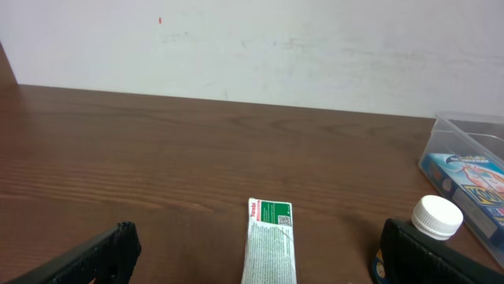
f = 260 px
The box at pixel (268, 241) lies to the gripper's right.
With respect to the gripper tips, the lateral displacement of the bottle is 5.5 inches to the right.
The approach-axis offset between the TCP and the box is 4.5 inches.
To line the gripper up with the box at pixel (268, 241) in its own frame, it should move 0.6 inches to the right and 5.1 inches down.
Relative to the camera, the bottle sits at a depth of 7.6 inches.
